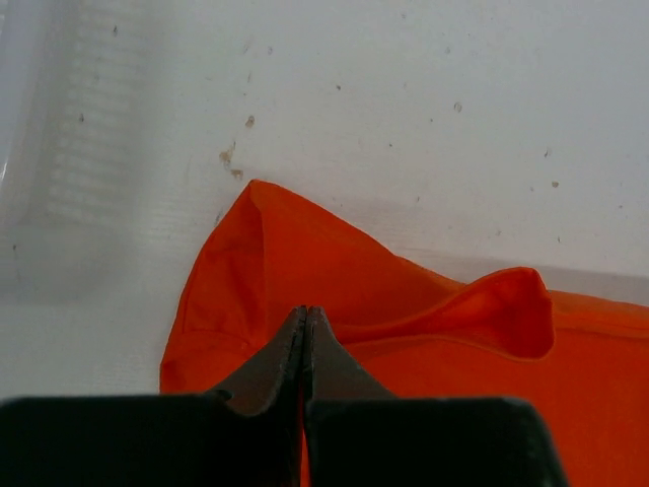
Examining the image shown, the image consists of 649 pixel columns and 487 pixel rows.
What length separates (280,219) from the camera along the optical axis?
242 mm

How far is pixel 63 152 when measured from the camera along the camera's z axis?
247 millimetres

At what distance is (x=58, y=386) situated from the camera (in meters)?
0.24

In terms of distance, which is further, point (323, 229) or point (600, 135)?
point (600, 135)

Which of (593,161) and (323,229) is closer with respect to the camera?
(323,229)

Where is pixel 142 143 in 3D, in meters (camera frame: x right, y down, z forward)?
(-0.124, -0.068, 0.258)

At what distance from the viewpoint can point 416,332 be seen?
26.1 centimetres

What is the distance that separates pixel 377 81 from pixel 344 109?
0.116ft

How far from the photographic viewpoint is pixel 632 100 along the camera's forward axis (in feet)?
1.16

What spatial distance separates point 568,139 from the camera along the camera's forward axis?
0.34m

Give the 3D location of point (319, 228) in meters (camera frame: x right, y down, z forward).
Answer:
(-0.007, -0.011, 0.250)

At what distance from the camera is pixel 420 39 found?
0.31m

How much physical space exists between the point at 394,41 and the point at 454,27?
55 millimetres

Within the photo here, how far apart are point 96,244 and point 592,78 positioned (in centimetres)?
41.9

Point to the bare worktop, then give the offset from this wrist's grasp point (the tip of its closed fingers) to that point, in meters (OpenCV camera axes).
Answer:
(426, 91), offset (0.083, -0.145, 0.159)

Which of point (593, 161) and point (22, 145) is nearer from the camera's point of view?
point (22, 145)

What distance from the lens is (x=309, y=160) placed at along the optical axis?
11.19 inches

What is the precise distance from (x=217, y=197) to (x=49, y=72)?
0.421 feet
